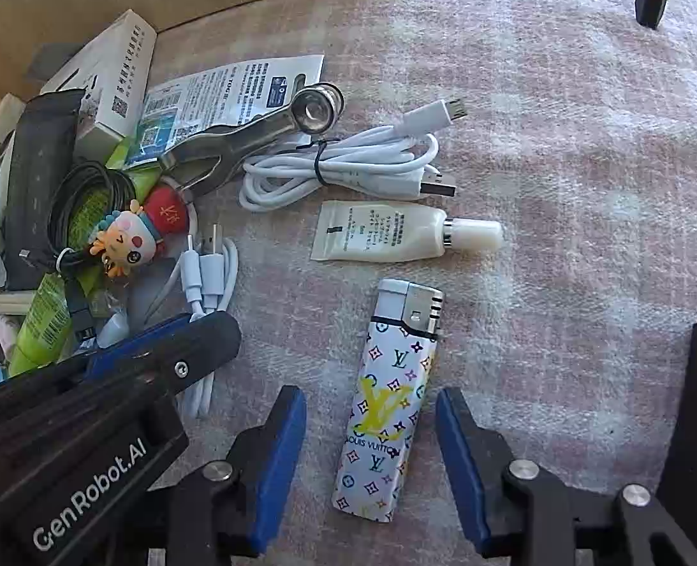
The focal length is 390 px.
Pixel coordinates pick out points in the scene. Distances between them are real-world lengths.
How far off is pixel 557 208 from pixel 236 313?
13.0 centimetres

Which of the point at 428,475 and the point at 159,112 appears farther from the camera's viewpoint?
the point at 159,112

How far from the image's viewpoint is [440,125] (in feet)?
0.397

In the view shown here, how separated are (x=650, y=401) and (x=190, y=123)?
8.94 inches

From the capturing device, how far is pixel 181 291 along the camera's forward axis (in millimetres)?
166

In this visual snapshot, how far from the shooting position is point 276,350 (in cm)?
14.6

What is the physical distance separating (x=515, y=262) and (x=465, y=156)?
4.4 centimetres

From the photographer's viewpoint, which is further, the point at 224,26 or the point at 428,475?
the point at 224,26

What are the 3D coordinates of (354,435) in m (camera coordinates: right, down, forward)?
(0.002, 0.049, 0.121)

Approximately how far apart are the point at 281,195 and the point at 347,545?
0.442 feet

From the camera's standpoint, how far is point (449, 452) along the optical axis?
0.315ft

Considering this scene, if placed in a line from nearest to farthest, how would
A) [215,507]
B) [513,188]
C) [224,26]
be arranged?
[215,507] → [513,188] → [224,26]

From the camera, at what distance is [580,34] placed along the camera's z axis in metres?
0.132

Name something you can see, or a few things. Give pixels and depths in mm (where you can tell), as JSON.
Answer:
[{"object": "patterned lighter", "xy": [390, 405], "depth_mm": 119}, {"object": "pink cloth", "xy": [592, 124], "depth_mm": 124}, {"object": "tied white cable", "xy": [342, 166]}]

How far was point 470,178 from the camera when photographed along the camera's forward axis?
0.136 m

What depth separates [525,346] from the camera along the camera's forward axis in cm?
11.9

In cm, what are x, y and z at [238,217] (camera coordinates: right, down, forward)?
(-4.8, -2.8, 16.5)

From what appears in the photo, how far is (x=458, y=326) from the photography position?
5.01 inches
